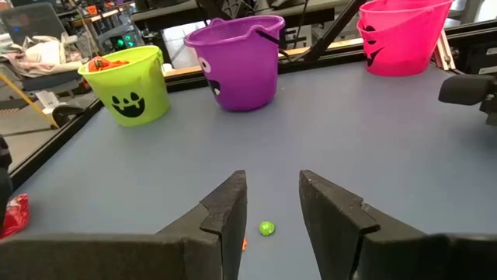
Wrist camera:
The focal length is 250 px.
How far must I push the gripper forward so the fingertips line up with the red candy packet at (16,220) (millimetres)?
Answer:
151 millimetres forward.
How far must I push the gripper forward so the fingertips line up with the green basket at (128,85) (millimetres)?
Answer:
343 millimetres forward.
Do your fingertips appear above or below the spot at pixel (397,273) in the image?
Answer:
In the image, the fingertips are above the spot at pixel (397,273).
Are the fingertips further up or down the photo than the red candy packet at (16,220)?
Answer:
The fingertips are further up in the photo.
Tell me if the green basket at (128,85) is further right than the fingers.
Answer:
nope
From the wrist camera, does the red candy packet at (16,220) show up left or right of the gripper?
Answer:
That's left.
